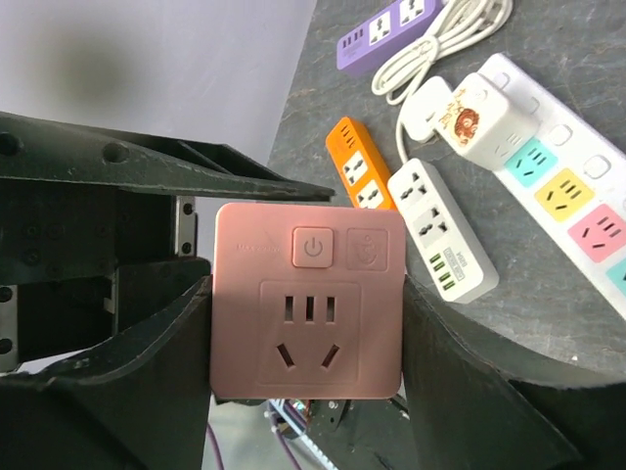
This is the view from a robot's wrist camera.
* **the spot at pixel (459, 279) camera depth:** 39.8 centimeters.
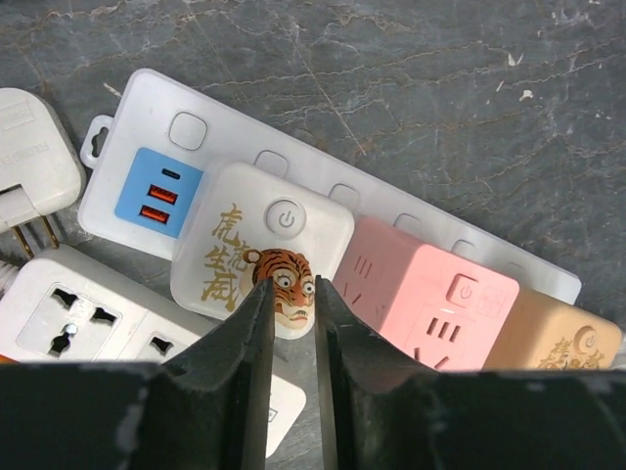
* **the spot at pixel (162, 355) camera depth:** 20.6 centimeters.
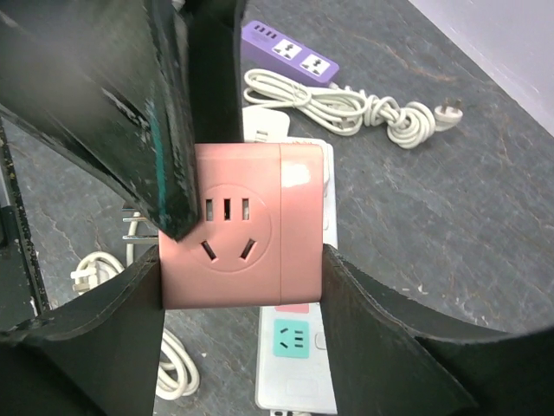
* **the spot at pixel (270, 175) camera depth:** 12.9 centimeters.
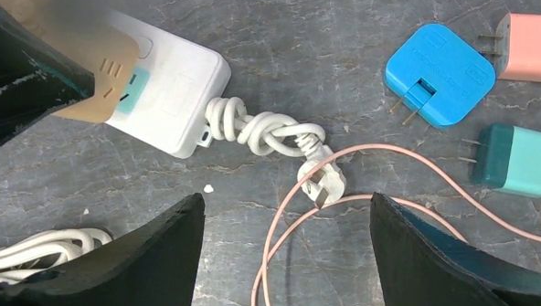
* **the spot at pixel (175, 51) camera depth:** 28.4 centimeters.
